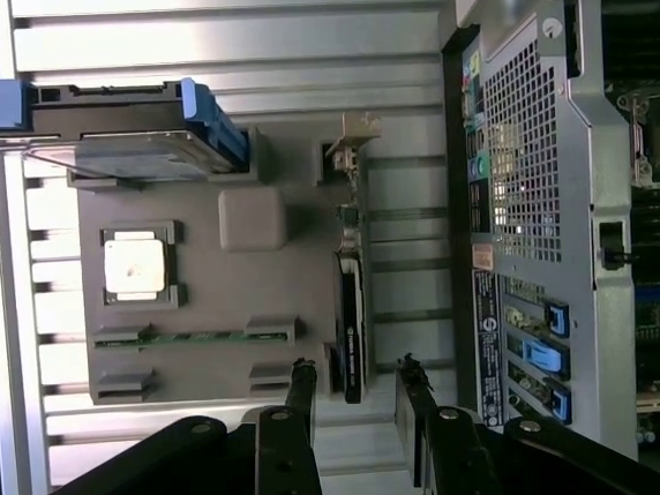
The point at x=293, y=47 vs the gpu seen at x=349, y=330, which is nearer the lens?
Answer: That would be the gpu seen at x=349, y=330.
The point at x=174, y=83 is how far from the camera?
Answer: Approximately 19.1 cm.
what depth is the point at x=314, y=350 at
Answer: Roughly 34.8 cm from the viewpoint.
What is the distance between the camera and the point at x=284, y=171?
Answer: It's 34.2 cm away.
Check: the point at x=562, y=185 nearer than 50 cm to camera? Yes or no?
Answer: Yes.
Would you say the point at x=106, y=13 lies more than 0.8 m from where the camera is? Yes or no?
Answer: No.
